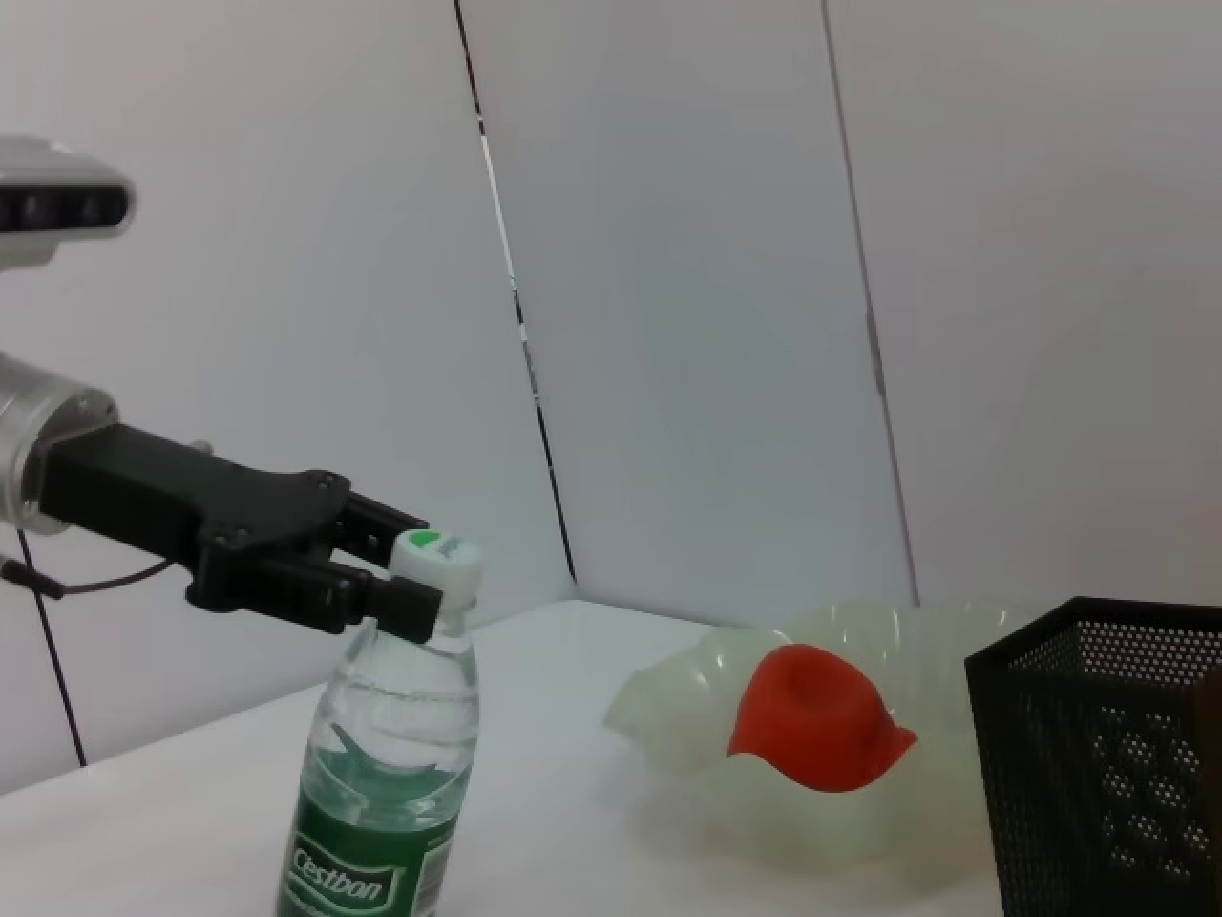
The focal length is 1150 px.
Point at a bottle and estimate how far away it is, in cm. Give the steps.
Location: (380, 795)
Edge pixels: (315, 714), (474, 746)
Size in pixels = sqrt((474 - 315)^2 + (746 - 714)^2) = 162 px
Physical size ≈ 5.7 cm
Distance from the camera = focal length * physical size / size in pixels = 1150 * 5.7 / 162 = 40.5 cm
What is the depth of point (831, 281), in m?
0.66
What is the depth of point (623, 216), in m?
0.81
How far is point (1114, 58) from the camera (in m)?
0.50
